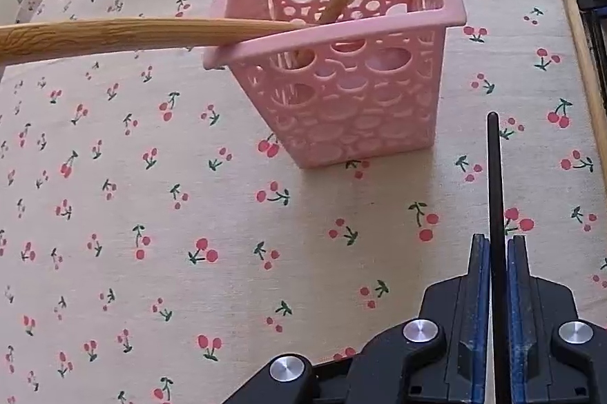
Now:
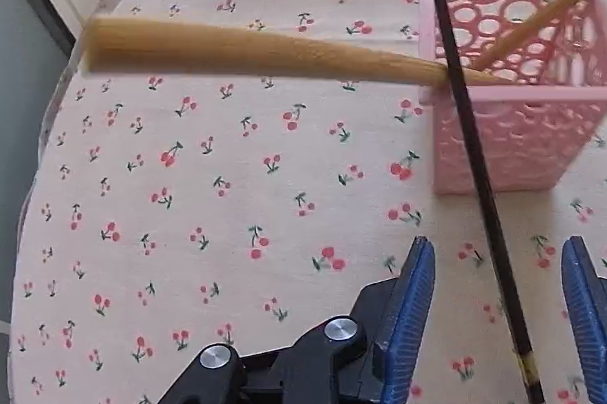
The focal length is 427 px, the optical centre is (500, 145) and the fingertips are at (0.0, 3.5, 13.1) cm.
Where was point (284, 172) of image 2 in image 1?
[160, 165]
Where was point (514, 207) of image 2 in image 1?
[392, 173]
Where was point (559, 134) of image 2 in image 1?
[398, 81]
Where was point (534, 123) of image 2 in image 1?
[357, 70]
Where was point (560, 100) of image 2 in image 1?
[367, 35]
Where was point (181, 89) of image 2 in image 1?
[74, 98]
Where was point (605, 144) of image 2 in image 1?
[495, 89]
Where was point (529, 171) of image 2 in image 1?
[391, 129]
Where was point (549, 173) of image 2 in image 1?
[414, 129]
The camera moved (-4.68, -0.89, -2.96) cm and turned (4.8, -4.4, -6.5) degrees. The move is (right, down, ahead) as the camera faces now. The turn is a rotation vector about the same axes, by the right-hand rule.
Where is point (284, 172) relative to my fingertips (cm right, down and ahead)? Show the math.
Same point in image 1: (160, 165)
Lens distortion: too large to triangulate
Depth ≈ 21.4 cm
Right of the camera ≈ -12.0 cm
Down from the camera ≈ 1.4 cm
From the fingertips = (right, down, depth) − fingertips = (-12.0, 1.4, 21.4) − (0.0, 3.5, 13.1) = (-12.0, -2.1, 8.3) cm
If I closed now, would that point be between the fingertips? no
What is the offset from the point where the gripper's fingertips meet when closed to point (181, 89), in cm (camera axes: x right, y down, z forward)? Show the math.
Same point in image 1: (74, 98)
Lens distortion: too large to triangulate
Depth ≈ 22.5 cm
Right of the camera ≈ -21.4 cm
Down from the camera ≈ -3.7 cm
From the fingertips = (right, down, depth) − fingertips = (-21.4, -3.7, 22.5) − (0.0, 3.5, 13.1) = (-21.4, -7.2, 9.4) cm
If I closed now, would that point be between the fingertips? no
